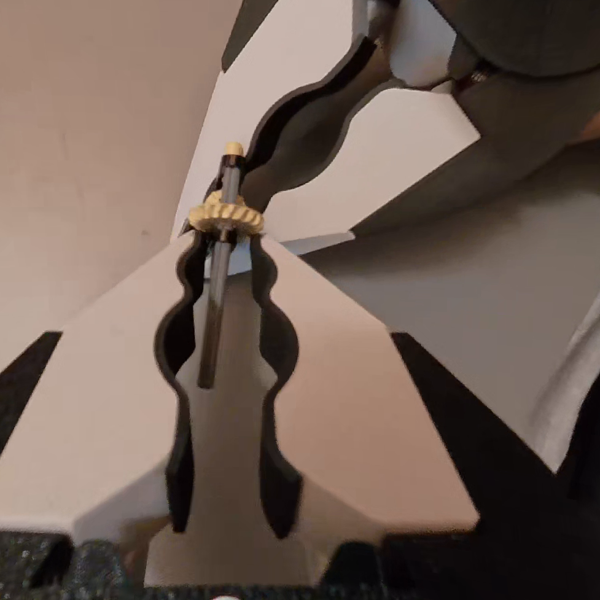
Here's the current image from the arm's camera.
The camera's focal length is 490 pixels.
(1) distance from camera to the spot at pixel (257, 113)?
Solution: roughly 144 millimetres
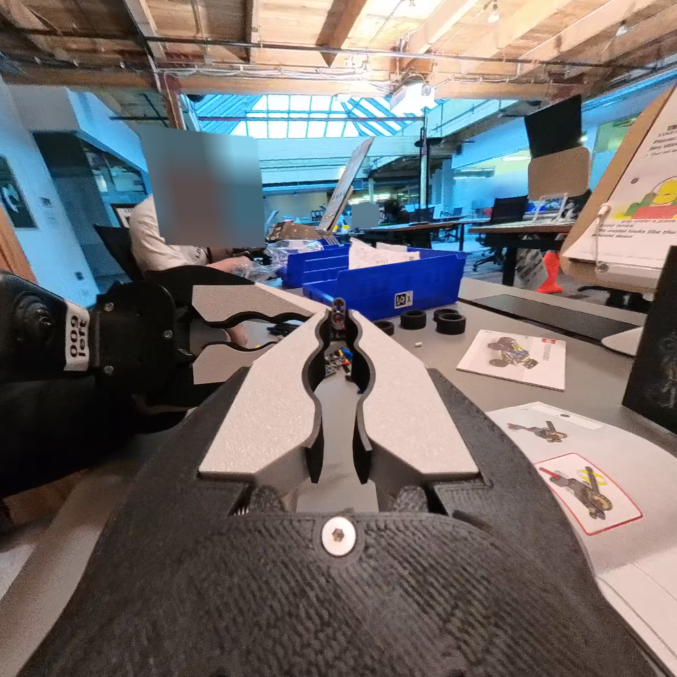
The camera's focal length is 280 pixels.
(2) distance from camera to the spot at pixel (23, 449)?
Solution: roughly 225 millimetres
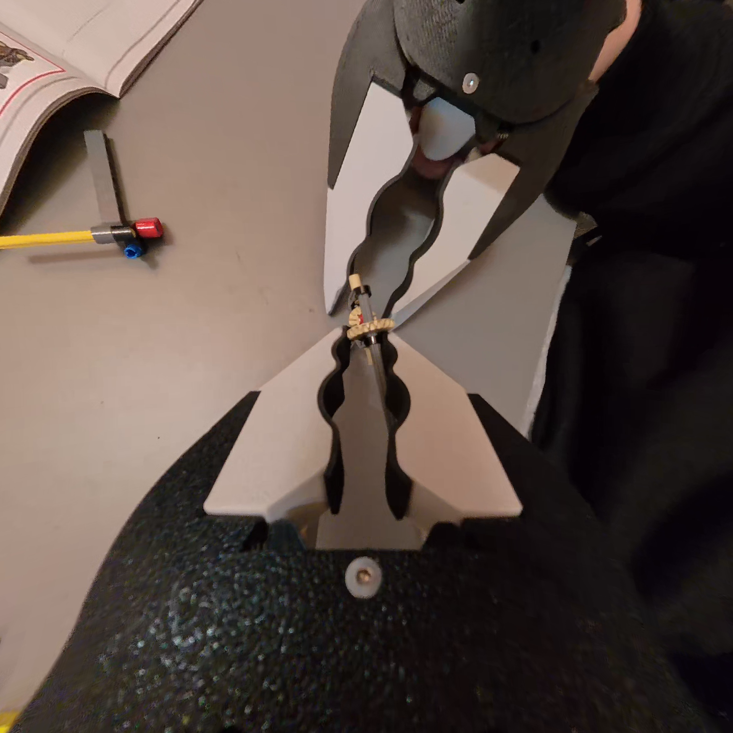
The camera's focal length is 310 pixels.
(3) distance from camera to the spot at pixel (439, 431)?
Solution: roughly 83 millimetres
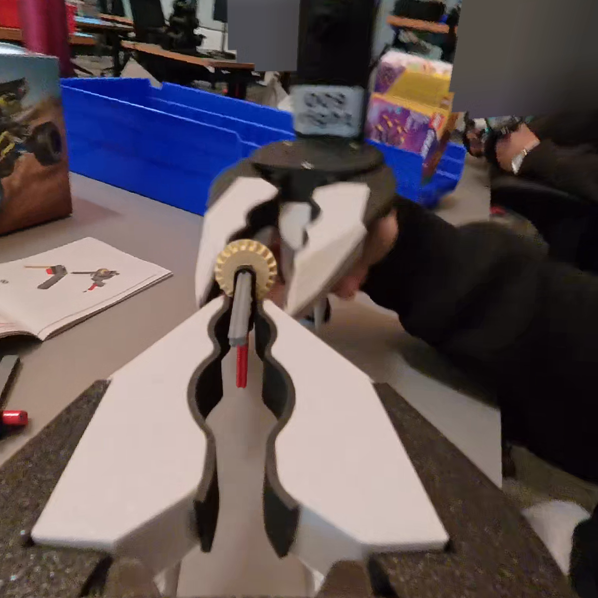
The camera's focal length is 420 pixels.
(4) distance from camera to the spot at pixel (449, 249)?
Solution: roughly 308 millimetres
